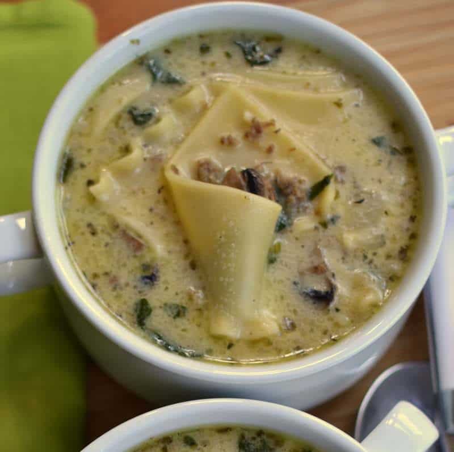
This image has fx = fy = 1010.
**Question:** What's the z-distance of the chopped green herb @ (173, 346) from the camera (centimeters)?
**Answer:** 27.6 centimeters

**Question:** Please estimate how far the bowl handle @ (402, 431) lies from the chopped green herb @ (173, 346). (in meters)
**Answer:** 0.066 meters

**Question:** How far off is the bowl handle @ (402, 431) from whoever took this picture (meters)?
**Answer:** 0.274 meters

